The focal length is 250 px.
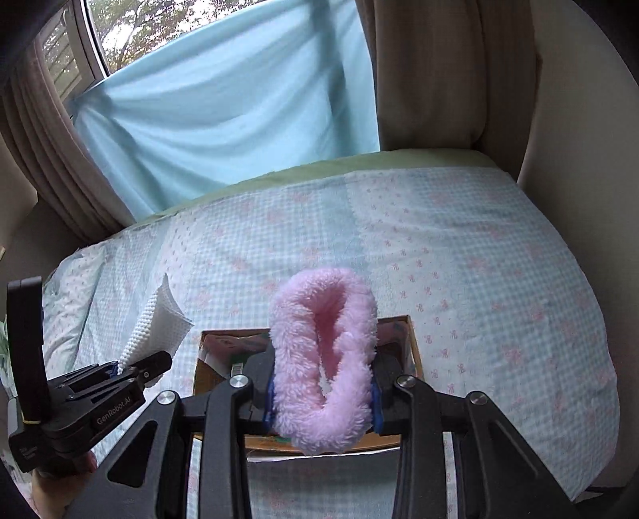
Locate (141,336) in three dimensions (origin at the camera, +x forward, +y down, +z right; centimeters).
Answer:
(15.1, 5.0, -14.1)

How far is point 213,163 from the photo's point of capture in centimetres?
90.5

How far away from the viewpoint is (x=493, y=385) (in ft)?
0.979

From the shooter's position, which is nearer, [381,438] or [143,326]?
[143,326]

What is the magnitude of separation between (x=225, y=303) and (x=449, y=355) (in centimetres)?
44.9

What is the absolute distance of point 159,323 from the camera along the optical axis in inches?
6.54

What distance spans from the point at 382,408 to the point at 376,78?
31.32 inches

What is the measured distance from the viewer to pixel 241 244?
0.586m

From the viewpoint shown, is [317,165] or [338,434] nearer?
[338,434]

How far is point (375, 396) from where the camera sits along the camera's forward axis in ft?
0.241

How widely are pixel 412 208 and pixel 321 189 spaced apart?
0.248m

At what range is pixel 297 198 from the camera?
2.084ft

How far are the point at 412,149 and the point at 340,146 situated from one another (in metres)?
0.331

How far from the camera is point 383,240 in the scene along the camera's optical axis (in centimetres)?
50.6

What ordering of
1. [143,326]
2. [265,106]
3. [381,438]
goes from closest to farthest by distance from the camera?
[143,326] → [381,438] → [265,106]

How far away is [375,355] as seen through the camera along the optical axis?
0.304ft

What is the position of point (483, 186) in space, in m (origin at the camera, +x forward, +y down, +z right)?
(0.537, -0.238, 0.451)
